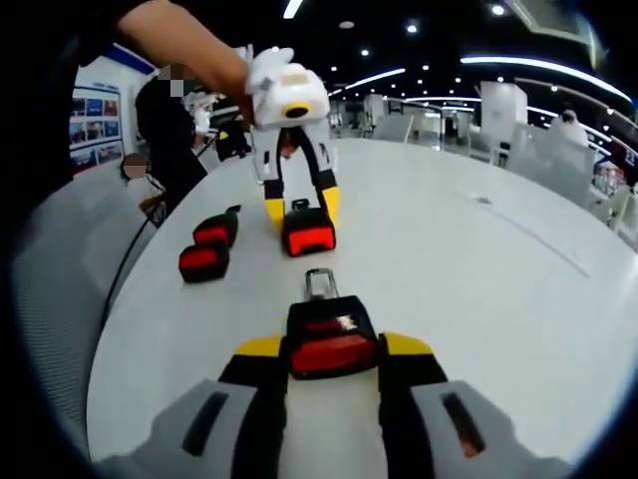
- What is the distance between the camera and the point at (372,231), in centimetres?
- 24.5 cm
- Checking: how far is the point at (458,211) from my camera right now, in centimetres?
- 28.0 cm
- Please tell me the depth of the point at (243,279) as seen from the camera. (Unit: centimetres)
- 18.5 cm
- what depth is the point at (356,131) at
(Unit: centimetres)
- 510.8 cm
